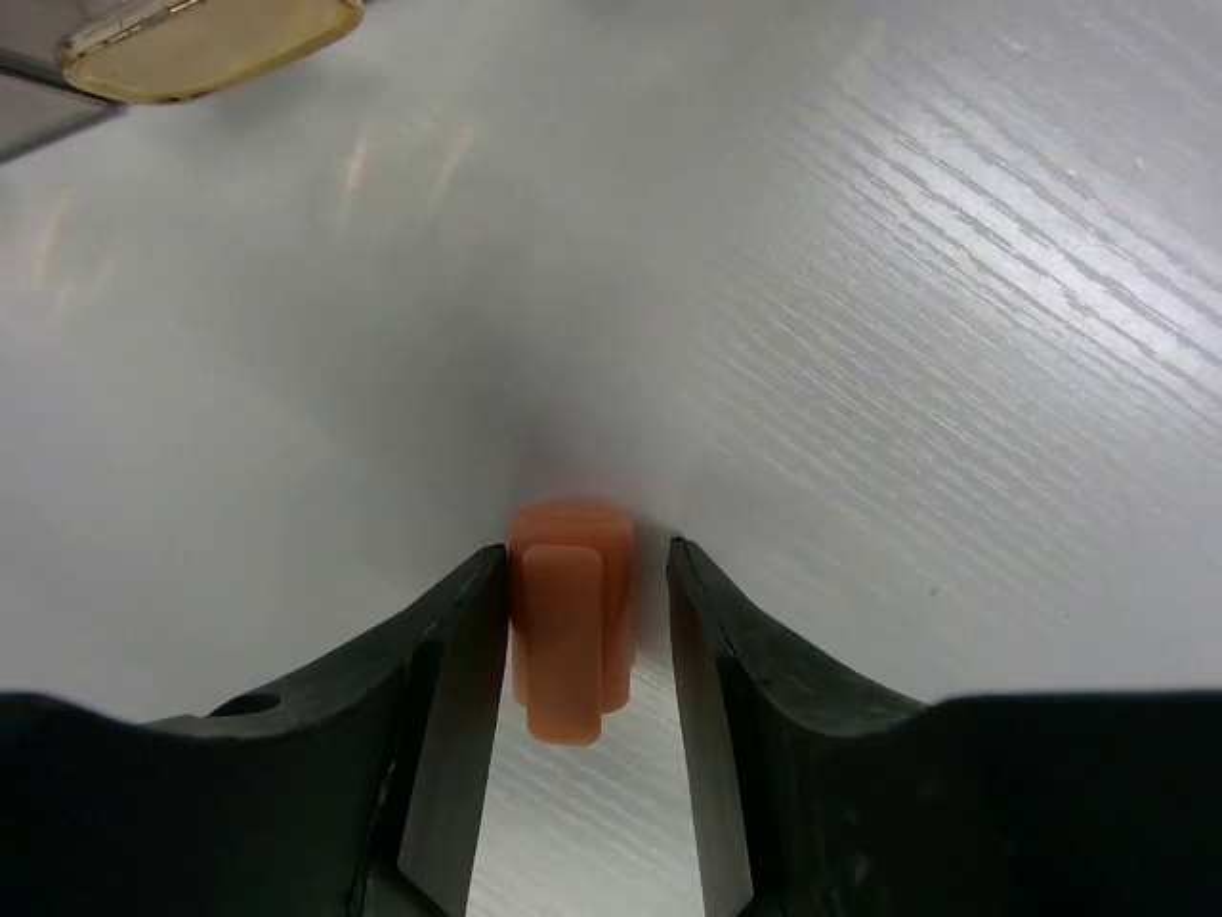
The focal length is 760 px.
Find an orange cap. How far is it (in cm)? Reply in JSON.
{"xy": [566, 640], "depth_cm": 13.8}
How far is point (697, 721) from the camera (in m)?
0.101
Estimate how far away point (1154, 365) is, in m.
0.133
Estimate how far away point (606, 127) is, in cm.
13.3
